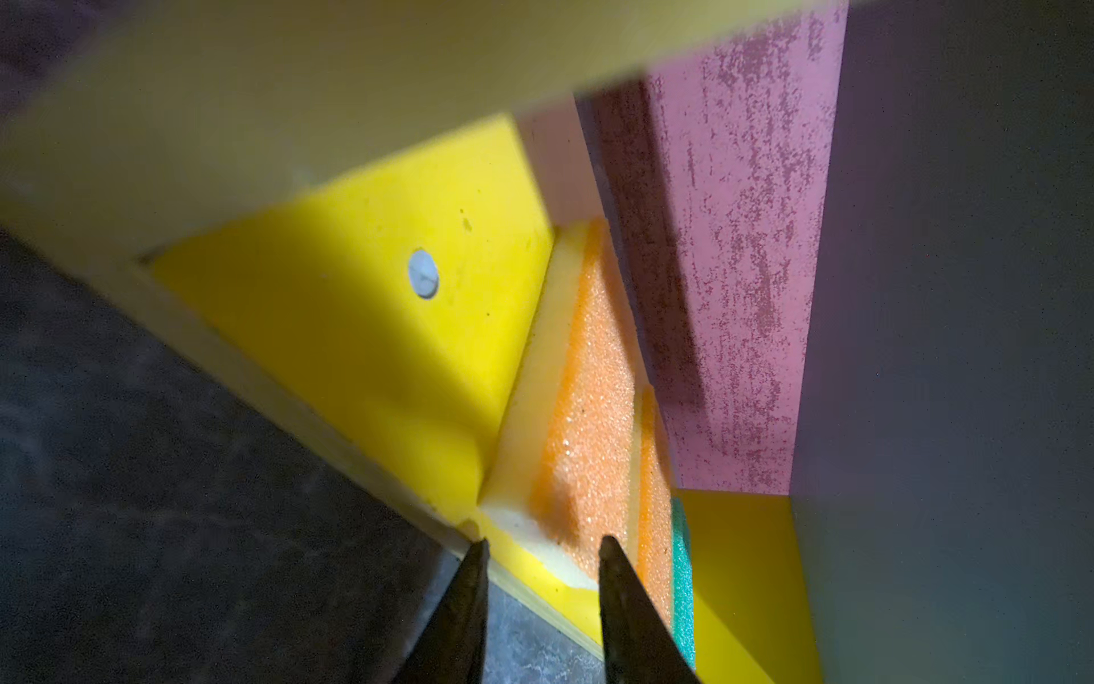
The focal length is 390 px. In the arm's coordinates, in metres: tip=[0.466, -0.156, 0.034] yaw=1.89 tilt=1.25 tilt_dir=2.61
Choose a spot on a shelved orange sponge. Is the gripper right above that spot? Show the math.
Shelved orange sponge: at (556, 497)
Going straight down, the gripper lands at: (451, 550)
Error right in the image ≈ 0.002 m
Error up in the image ≈ 0.014 m
Image right, in the arm's axes = (cos(yaw), sin(yaw)) = (cos(1.89), sin(1.89)) = (-0.314, 0.949)
Image up, in the arm's axes = (-sin(yaw), cos(yaw)) = (-0.949, -0.314)
Move = error right × image right + error up × image up = 0.002 × (-0.314, 0.949) + 0.014 × (-0.949, -0.314) = (-0.014, -0.002) m
Goal = tip + move = (0.466, -0.156) + (-0.014, -0.002) = (0.452, -0.158) m
Length of the move = √((-0.014)² + (-0.002)²) = 0.014 m
Lined up (within 0.02 m)? 0.014 < 0.02, so yes
